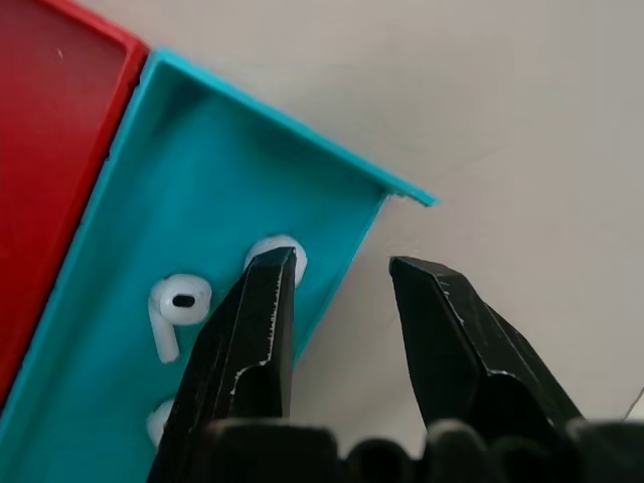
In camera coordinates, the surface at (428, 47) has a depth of 11.7 centimeters.
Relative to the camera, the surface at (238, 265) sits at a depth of 12.3 centimeters.
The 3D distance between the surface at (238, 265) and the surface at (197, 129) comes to 4.2 centimeters.
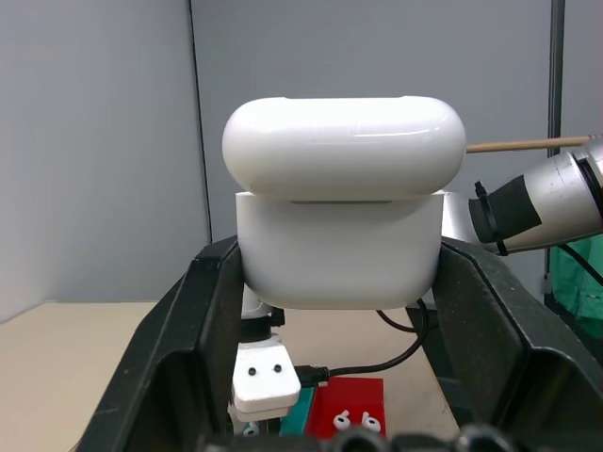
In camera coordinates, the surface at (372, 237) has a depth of 8.8 centimeters.
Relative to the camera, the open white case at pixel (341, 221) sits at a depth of 8.7 centimeters.
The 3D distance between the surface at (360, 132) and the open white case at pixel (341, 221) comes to 2.3 centimeters.
